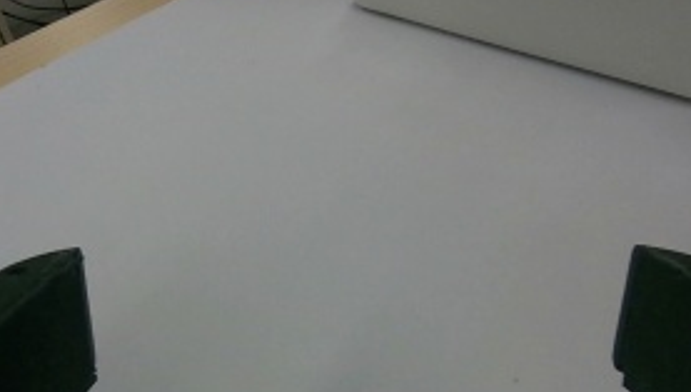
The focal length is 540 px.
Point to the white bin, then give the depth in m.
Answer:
(582, 1), 0.339 m

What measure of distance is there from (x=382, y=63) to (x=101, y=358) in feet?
0.863

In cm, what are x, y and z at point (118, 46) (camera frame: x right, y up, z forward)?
(-16.7, 11.0, 39.3)

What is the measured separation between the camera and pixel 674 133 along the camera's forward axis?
324 millimetres

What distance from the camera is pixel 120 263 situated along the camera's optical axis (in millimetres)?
242

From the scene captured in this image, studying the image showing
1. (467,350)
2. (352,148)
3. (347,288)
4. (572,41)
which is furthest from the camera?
(572,41)

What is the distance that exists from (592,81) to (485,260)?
0.597 ft

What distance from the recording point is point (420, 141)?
0.315 metres

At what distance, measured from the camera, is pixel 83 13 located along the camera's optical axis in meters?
0.478

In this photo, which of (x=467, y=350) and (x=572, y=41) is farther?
(x=572, y=41)

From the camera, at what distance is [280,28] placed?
41.6 cm

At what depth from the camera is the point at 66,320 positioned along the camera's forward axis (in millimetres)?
76

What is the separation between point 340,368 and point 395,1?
0.292 metres

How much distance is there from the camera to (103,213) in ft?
0.873

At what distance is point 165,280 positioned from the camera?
0.772ft

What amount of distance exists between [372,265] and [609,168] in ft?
0.486

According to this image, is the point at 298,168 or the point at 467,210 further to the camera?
the point at 298,168

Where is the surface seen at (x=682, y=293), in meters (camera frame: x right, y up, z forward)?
(0.049, -0.014, 0.081)
